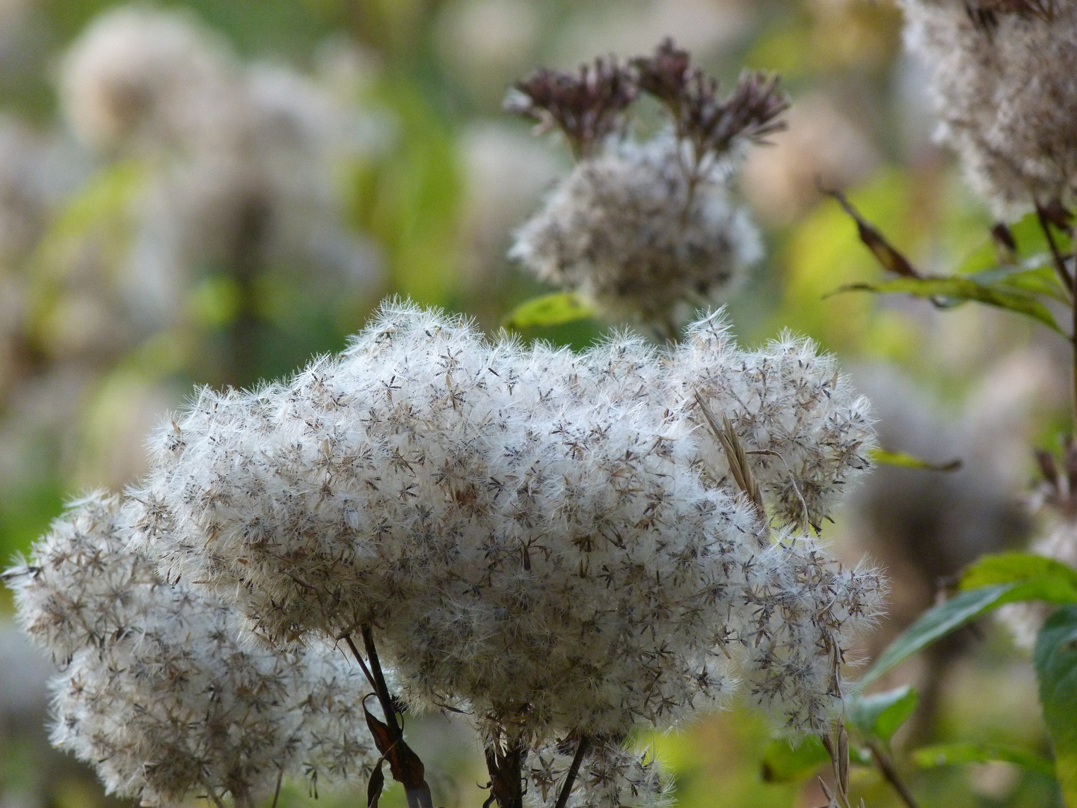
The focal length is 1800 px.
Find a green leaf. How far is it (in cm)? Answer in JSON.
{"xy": [959, 293], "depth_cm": 29.8}
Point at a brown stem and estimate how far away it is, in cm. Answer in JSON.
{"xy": [381, 684], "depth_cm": 21.9}
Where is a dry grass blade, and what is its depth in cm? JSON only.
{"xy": [734, 458], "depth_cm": 22.7}
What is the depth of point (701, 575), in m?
0.211
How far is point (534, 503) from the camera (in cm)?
21.1
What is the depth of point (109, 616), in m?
0.238
